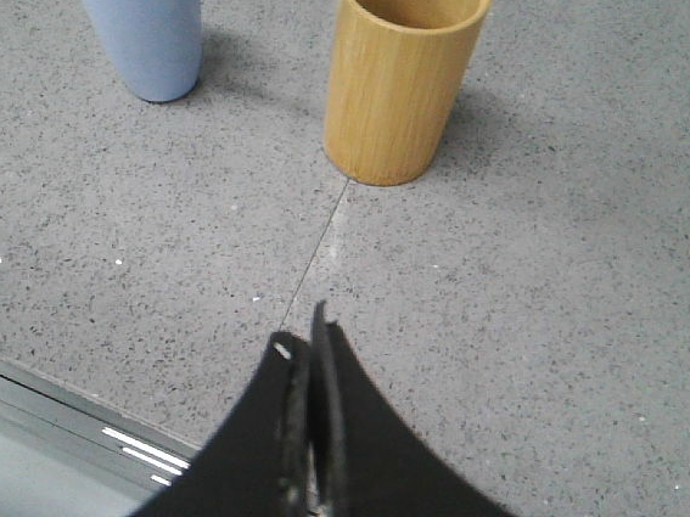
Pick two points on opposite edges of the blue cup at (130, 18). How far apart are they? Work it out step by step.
Real size ≈ 6.9 cm
Endpoints: (90, 18), (200, 18)
Apparent size = 200 - 90 = 110 px
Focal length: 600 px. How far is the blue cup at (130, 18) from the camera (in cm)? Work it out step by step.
Distance from the camera = focal length × real size / apparent size = 600 × 6.9 / 110 = 37.6 cm
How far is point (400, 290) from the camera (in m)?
0.36
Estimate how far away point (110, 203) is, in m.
0.39
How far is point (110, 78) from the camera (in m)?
0.46
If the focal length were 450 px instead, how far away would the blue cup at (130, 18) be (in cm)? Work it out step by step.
Distance from the camera = focal length × real size / apparent size = 450 × 6.9 / 110 = 28.2 cm
